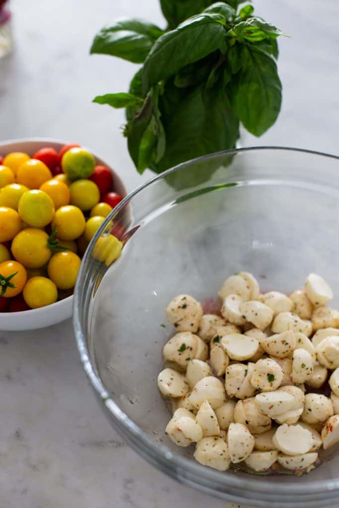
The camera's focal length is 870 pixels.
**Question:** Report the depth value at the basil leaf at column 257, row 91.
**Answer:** 561 millimeters

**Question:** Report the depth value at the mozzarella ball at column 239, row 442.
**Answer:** 499 millimeters

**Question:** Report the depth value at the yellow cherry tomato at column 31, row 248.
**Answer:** 558 millimeters

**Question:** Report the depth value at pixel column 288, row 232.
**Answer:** 615 millimeters

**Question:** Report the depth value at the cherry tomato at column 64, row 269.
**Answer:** 559 millimeters

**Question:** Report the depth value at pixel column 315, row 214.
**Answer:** 611 millimeters

